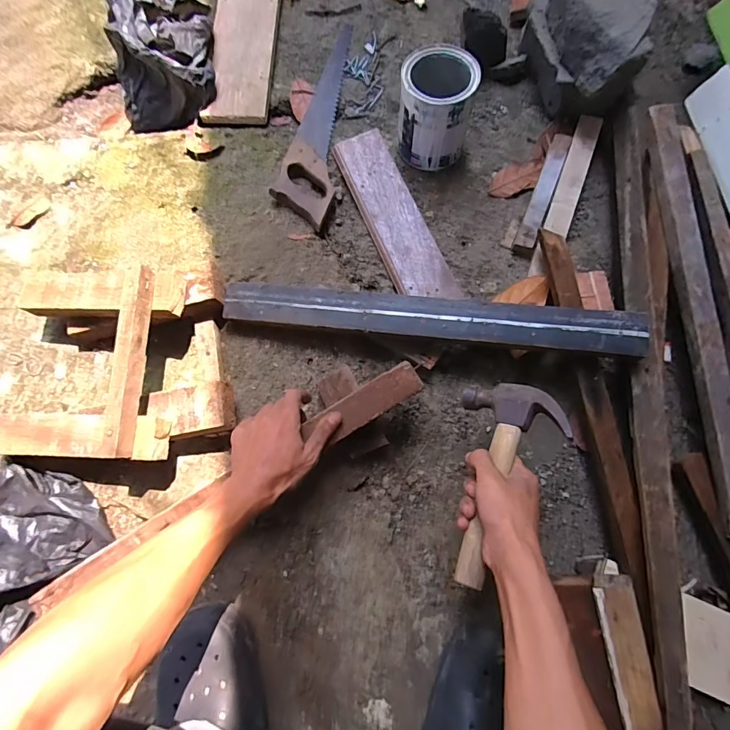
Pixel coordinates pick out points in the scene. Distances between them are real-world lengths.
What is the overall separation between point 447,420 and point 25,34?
1036mm

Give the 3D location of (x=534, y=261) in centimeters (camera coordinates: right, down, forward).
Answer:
(25.2, -15.4, 63.3)

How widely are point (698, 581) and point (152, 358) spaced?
0.795m

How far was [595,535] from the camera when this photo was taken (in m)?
0.562

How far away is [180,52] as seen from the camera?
0.678 metres

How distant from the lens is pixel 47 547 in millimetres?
565

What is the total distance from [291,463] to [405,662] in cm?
29.9

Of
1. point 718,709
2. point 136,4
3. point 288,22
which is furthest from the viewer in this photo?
point 288,22

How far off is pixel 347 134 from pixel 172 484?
62.4cm

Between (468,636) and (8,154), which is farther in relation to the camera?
(8,154)

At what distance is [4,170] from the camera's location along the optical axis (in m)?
0.711

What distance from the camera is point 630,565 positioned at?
20.09 inches

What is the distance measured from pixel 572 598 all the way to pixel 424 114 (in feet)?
2.142

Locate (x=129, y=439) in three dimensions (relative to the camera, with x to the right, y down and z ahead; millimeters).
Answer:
(-280, 89, 506)

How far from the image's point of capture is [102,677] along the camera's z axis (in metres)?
0.265

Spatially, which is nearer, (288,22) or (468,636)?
(468,636)

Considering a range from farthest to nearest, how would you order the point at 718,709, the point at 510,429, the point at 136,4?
the point at 136,4
the point at 718,709
the point at 510,429

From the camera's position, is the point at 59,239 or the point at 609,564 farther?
the point at 59,239

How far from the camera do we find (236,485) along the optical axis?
1.442ft

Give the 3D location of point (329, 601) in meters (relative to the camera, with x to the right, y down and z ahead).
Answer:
(-0.046, 0.308, 0.553)

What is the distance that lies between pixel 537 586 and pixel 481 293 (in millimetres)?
418

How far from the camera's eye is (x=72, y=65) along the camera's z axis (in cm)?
78.3

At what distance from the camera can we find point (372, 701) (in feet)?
1.712
